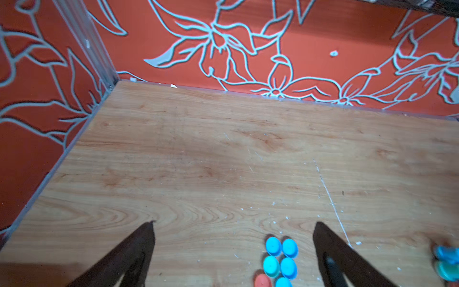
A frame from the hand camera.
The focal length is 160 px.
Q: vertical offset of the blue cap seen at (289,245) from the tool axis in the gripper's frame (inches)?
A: 7.5 inches down
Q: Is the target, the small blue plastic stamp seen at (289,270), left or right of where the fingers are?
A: right
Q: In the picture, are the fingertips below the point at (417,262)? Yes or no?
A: no
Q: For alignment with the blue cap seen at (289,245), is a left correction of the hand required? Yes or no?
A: no
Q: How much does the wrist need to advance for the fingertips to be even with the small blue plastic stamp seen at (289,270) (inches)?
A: 3.1 inches
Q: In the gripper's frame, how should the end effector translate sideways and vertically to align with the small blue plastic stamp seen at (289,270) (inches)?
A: 3.7 inches to the right, 8.1 inches down
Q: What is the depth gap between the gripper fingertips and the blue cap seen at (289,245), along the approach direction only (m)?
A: 0.109 meters
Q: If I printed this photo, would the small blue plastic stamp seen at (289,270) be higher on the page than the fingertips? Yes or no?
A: no
